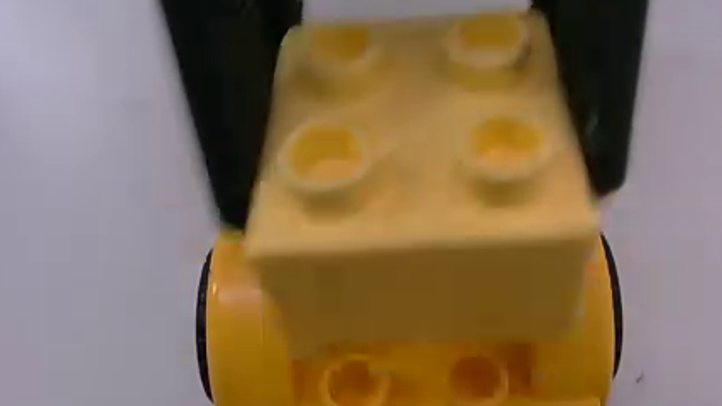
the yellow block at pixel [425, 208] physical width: 3 centimeters
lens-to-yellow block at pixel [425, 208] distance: 6 centimeters
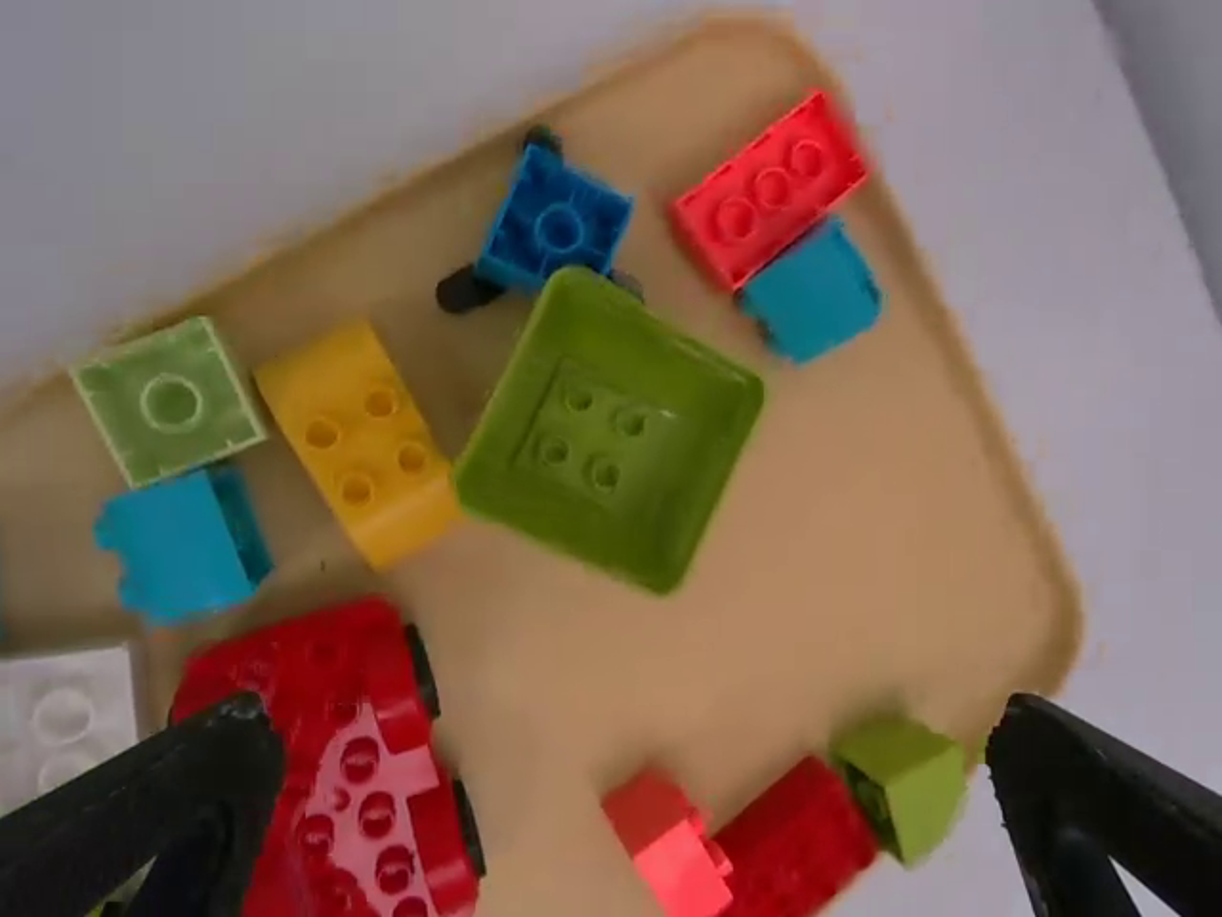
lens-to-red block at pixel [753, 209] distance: 23 centimeters
